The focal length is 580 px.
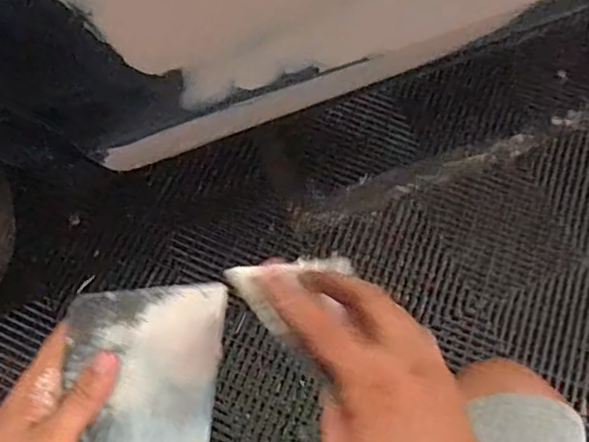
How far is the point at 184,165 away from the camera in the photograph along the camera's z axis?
3.106 feet

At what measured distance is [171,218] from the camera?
946mm

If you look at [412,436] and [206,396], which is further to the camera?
[206,396]

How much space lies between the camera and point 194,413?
38.0cm

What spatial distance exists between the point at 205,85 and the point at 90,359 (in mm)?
296

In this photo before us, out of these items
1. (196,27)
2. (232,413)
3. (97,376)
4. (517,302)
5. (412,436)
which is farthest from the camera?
(517,302)

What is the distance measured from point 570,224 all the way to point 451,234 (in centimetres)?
19.3

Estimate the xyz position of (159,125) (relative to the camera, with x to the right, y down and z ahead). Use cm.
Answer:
(-13.8, -9.6, 58.0)

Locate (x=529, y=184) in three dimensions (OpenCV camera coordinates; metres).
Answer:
(0.390, -0.062, 1.041)

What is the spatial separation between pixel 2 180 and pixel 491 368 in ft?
1.757

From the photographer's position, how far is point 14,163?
22.24 inches

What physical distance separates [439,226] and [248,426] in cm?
44.7

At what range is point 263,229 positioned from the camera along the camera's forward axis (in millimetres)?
972

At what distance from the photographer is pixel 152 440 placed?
0.368m

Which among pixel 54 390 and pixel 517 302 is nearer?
pixel 54 390

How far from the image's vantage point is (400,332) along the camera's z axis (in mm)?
342

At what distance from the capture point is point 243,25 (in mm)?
539

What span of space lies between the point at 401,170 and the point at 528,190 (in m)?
0.213

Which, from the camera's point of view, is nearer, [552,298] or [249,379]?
[249,379]

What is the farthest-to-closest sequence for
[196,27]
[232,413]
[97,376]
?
[232,413]
[196,27]
[97,376]

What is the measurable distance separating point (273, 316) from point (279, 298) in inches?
0.43

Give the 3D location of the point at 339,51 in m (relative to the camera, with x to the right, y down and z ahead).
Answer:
(0.044, -0.174, 0.609)

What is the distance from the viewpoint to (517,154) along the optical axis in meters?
1.056
